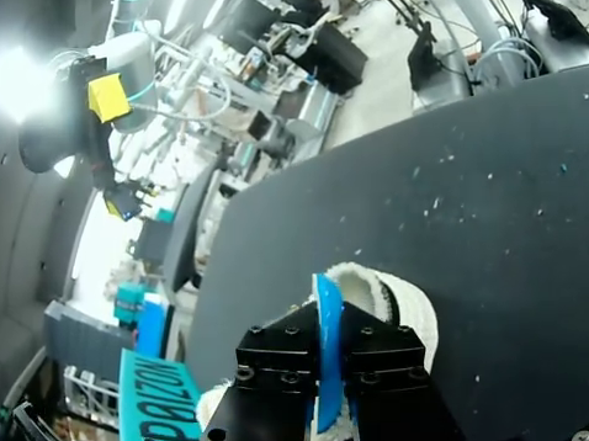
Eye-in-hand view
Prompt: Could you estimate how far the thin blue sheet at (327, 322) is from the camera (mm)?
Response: 95mm

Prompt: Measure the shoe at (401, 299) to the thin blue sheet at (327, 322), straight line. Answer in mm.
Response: 46mm

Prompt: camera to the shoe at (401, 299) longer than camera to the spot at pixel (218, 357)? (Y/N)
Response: N

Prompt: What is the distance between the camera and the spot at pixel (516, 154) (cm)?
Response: 11.9cm

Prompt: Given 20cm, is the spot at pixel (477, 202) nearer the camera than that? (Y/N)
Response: Y

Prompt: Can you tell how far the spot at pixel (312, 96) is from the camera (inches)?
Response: 72.8in

